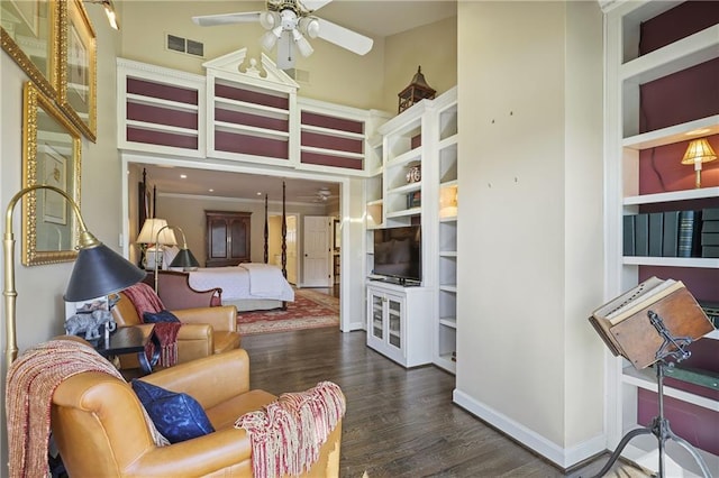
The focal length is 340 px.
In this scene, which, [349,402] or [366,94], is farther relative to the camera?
[366,94]

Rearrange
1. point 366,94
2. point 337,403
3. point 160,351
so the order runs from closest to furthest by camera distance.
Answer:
point 337,403 < point 160,351 < point 366,94

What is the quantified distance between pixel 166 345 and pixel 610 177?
3.01 meters

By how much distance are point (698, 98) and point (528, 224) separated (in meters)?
1.03

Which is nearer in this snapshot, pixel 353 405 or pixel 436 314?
pixel 353 405

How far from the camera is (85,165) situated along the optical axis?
2.36 metres

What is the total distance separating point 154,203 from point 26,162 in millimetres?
6167

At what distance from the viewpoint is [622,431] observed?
200cm

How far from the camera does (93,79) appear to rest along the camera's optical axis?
2451mm

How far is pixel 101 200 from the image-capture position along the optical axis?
2746 millimetres

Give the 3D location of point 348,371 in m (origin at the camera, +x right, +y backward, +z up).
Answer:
(-0.10, -3.30, -1.28)

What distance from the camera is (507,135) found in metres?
2.26

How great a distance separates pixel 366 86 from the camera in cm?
472

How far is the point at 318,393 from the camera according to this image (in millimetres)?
1328

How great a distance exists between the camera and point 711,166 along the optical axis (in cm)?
177

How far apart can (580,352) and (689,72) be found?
1623 mm

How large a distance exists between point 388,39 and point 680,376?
15.5 ft

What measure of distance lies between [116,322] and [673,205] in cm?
356

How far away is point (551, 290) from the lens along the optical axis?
1972 millimetres

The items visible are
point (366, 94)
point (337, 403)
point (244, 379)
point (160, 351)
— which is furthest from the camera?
point (366, 94)

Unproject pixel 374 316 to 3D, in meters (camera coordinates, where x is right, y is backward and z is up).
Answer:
(0.18, -4.00, -0.91)

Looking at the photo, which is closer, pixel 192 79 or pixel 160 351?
pixel 160 351

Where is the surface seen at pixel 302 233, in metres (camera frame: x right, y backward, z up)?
(-1.63, -9.86, 0.15)
